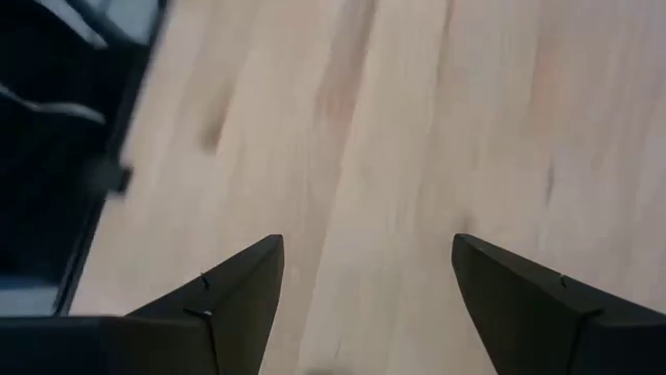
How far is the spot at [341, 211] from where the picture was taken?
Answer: 19.7 centimeters
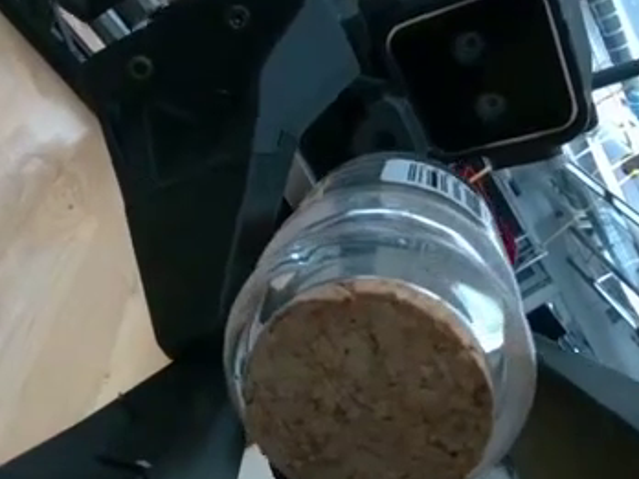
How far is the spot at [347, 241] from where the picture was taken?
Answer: 7.9 centimeters
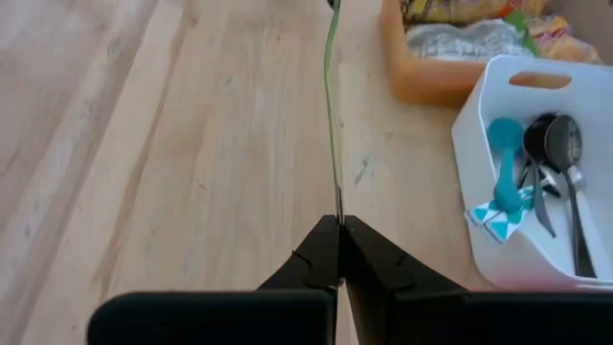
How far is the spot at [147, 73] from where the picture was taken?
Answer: 34.3 centimeters
